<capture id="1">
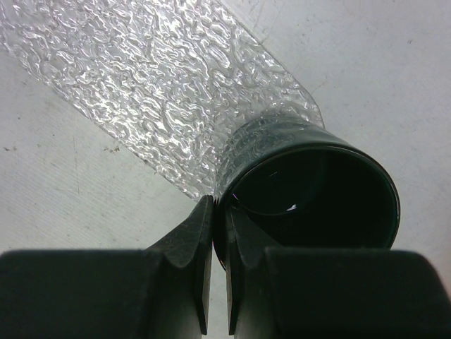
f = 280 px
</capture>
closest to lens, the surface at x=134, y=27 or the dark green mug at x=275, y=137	the dark green mug at x=275, y=137
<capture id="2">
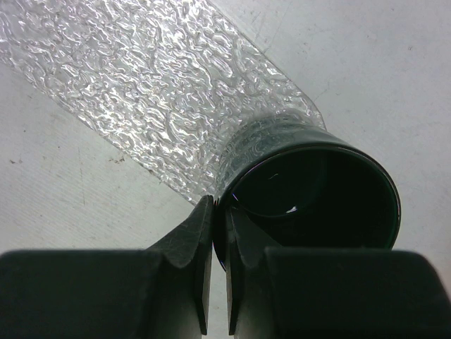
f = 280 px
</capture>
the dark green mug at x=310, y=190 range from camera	20.5 cm
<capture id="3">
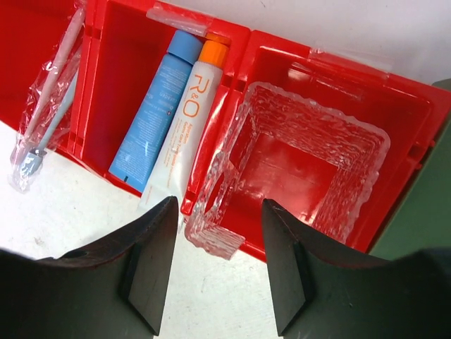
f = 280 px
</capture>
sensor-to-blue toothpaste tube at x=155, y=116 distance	25.5 cm
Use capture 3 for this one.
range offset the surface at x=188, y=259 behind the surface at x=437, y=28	12.6 cm
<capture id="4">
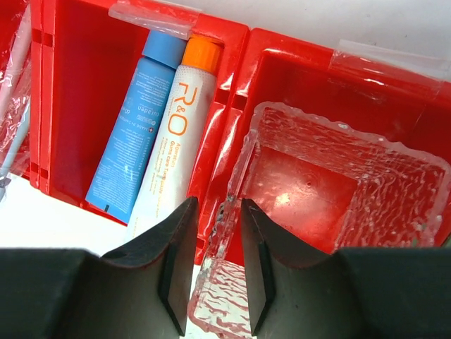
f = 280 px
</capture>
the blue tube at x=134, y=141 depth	21.2 cm
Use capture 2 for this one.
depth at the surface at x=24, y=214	22.7 cm
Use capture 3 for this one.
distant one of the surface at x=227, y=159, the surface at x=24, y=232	the surface at x=24, y=232
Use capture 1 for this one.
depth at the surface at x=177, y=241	8.5 cm
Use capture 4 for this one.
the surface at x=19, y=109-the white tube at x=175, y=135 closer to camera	the white tube at x=175, y=135
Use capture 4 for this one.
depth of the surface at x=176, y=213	11.5 cm
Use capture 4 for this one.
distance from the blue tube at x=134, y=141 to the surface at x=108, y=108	4.0 cm
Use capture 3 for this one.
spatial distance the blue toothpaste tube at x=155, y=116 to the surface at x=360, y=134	17.4 cm
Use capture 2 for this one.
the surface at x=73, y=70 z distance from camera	18.8 cm
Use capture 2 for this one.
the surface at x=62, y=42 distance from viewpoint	18.1 cm
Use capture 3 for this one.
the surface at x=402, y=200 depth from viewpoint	17.2 cm
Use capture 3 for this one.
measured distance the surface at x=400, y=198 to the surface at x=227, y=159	11.0 cm
